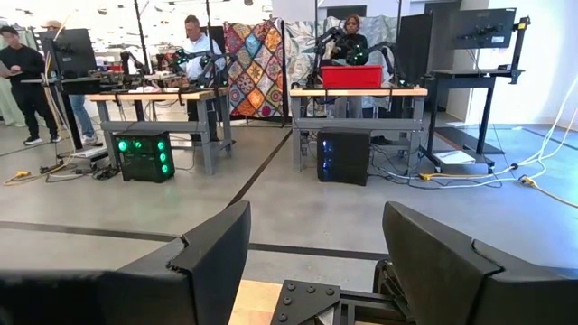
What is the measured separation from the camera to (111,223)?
219.8cm

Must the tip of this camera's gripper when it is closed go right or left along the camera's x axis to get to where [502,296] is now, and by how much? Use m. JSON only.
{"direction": "right", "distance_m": 0.029}

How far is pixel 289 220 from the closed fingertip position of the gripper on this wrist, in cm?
208.8

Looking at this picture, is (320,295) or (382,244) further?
(382,244)

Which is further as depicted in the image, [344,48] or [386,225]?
[344,48]

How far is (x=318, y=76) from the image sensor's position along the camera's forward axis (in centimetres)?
300.6

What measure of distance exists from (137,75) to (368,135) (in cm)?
236.9

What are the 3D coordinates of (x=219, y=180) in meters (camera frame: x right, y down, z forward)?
(-0.727, 0.145, 2.924)

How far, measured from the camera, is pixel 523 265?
0.061 metres

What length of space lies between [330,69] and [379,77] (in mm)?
459

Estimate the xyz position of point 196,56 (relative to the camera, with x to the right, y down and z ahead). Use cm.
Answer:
(-102.6, -117.6, 313.1)

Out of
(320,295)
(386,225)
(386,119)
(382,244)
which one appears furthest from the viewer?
(386,119)

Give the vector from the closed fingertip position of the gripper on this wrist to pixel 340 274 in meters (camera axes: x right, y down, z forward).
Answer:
(0.261, 0.584, 1.499)

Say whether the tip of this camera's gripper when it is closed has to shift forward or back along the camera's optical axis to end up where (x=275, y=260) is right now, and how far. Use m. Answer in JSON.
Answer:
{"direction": "forward", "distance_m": 1.631}

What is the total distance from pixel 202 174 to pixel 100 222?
3.466 feet

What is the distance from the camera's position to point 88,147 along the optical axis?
358.5 cm

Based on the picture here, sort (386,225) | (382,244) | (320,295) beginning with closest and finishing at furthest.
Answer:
1. (386,225)
2. (320,295)
3. (382,244)

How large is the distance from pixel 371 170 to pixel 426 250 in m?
2.983

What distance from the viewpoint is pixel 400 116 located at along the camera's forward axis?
3.005 metres

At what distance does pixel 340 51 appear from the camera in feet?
10.193

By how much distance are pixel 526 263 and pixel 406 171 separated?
3.064m

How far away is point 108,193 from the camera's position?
8.868 feet

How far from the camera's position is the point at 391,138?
9.837 feet

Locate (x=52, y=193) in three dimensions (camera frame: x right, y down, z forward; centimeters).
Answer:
(-224.2, 26.3, 271.2)

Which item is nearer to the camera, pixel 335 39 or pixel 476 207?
pixel 476 207

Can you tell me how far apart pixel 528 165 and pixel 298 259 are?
111.73 inches

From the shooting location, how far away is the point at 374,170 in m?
2.958
